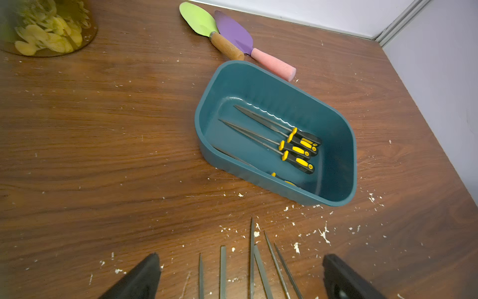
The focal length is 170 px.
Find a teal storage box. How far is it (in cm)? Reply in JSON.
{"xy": [243, 85], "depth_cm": 28.2}
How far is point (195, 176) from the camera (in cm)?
24.8
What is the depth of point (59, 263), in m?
0.175
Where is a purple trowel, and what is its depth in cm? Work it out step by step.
Position in the image: (233, 31)
Endpoints: (214, 16), (292, 78)
Apparent span = sqrt((292 - 214)^2 + (78 - 16)^2) = 100 px
Actual span ≈ 21.5 cm
Distance from the camera = focal length * actual span / apparent span = 170 * 21.5 / 100 = 36.5 cm
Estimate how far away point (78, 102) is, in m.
0.236
